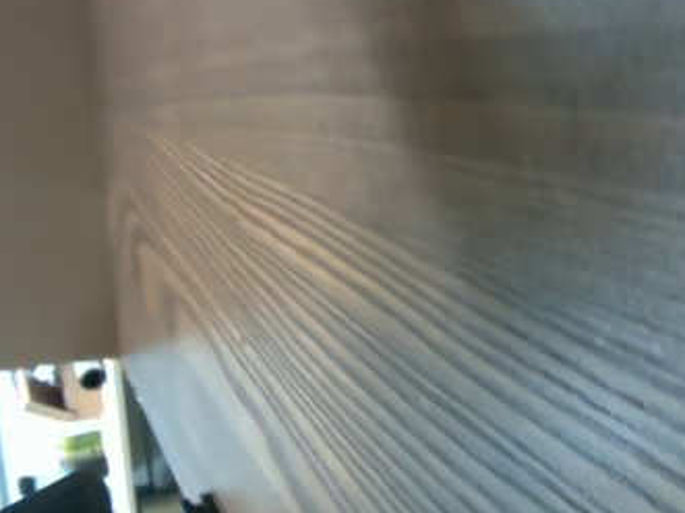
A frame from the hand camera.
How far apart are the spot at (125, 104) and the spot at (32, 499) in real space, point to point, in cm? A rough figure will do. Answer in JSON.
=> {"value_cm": 53}
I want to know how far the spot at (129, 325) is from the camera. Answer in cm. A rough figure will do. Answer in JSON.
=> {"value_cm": 72}
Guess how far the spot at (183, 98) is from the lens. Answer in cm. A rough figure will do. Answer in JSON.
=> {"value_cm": 39}
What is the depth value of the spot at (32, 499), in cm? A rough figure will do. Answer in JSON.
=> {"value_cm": 8}
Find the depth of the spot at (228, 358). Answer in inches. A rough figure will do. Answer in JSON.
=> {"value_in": 15}
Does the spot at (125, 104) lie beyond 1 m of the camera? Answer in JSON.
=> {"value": false}
